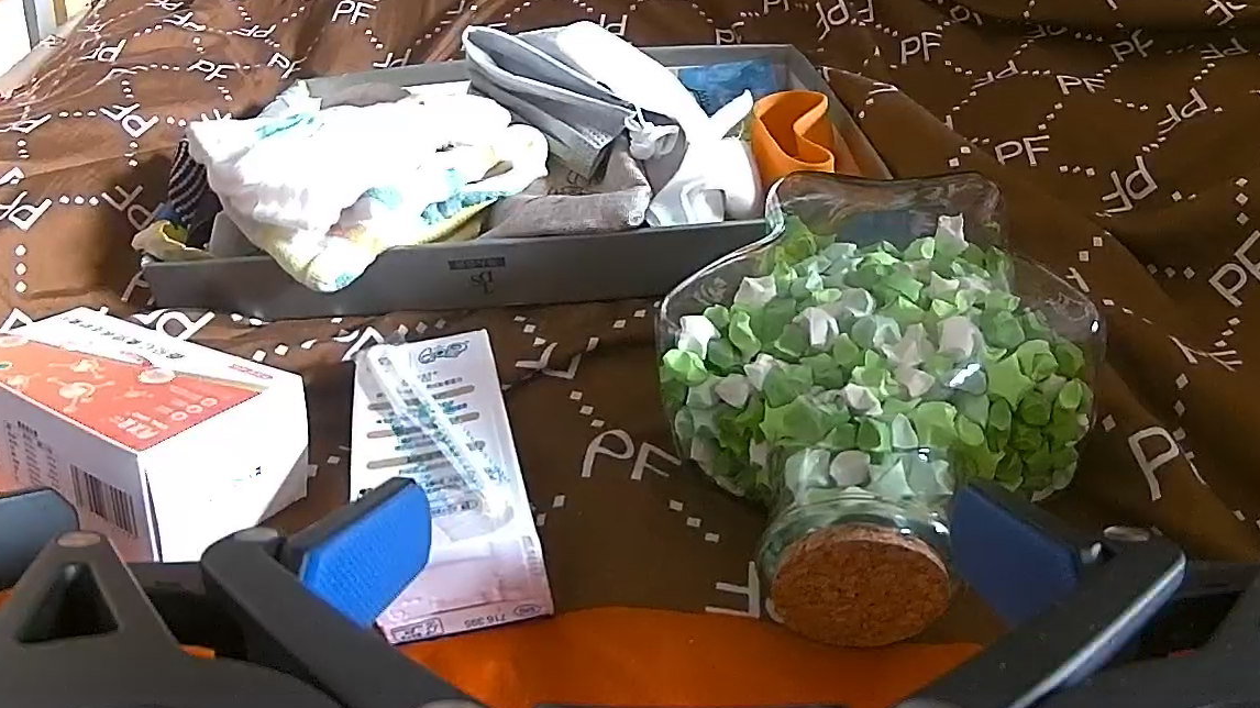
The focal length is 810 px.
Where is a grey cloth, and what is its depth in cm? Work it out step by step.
Pixel: (567, 202)
Endpoints: (498, 238), (644, 176)
Size in pixels = √((644 - 498)² + (238 - 176)²) = 159 px
Physical size ≈ 6.8 cm
Distance = focal length · physical size / size in pixels = 810 · 6.8 / 159 = 34.6 cm
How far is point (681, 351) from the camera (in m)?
0.253
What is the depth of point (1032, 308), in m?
0.234
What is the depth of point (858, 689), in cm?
18.7
